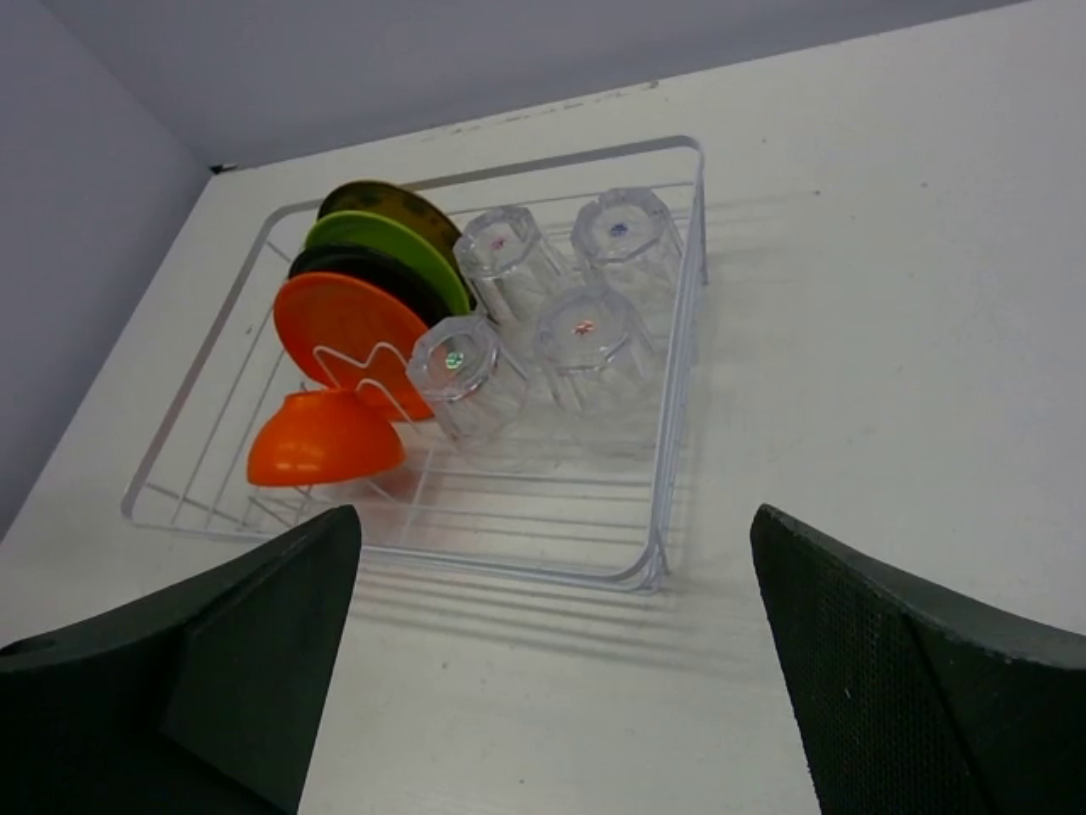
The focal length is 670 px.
**Question:** Is the pixel column number of the orange bowl near x=323, y=440 higher than that of the image's centre column?
**Answer:** no

**Question:** Someone directly in front of the camera, looking back at it, wants to face the green plate near x=370, y=230. Should they turn right or left?
**Answer:** right

**Question:** If you swept your gaze across the photo from one side edge to the other, which edge, left or right, should you start from to reach the orange bowl near x=323, y=440 as early as possible?
**Answer:** left

**Question:** Is a rightward sweep from the image centre the one that risks meeting the black plate near x=363, y=264?
**Answer:** no

